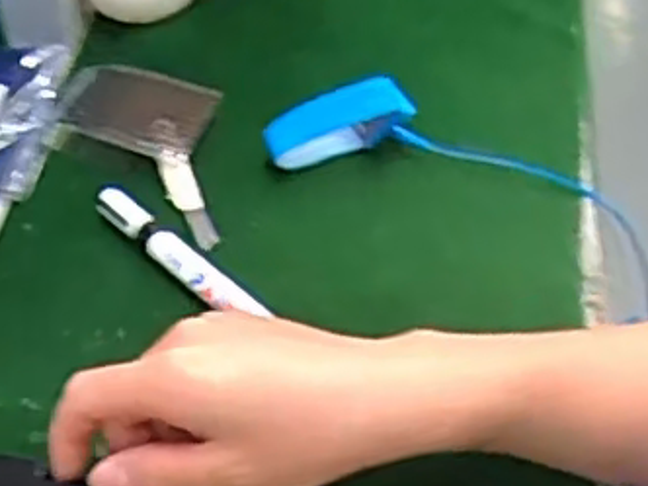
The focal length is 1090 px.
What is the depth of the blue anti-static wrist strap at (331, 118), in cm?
57.4
